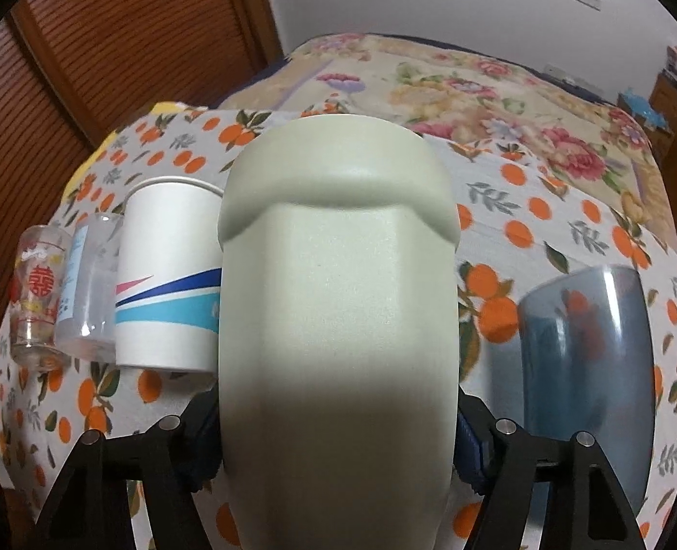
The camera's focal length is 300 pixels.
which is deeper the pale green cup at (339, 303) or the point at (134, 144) the point at (134, 144)
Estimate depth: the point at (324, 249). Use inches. 2.6 in
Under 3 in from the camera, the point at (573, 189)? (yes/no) no
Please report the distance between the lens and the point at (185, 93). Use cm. 72.3 cm
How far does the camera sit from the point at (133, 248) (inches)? 4.4 in
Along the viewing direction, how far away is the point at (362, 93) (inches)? 27.1 in
